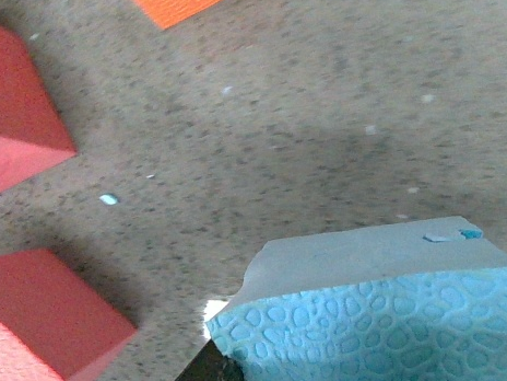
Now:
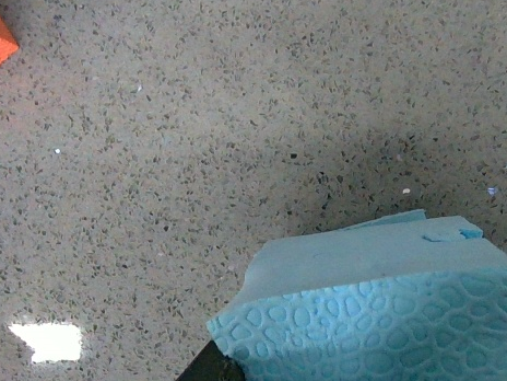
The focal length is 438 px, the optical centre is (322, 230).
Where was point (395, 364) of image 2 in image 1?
moved
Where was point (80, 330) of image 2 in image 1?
hidden
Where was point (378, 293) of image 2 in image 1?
moved
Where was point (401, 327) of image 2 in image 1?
moved
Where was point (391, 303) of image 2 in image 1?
moved
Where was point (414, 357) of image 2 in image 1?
moved
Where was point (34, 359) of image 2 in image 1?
hidden
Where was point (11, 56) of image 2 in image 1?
out of view
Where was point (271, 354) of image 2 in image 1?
moved
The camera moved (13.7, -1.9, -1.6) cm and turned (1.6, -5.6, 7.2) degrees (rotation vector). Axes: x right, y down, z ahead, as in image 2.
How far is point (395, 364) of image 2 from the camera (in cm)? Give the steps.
In image 1: it moved, so can't triangulate
Depth ~ 7.5 cm
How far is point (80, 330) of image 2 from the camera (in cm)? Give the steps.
In image 1: hidden, so can't triangulate
Depth ~ 21.6 cm
